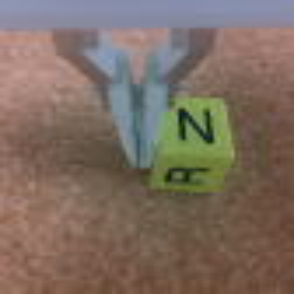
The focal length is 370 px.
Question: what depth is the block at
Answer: 6.9 in

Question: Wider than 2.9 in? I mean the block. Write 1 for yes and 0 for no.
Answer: 0

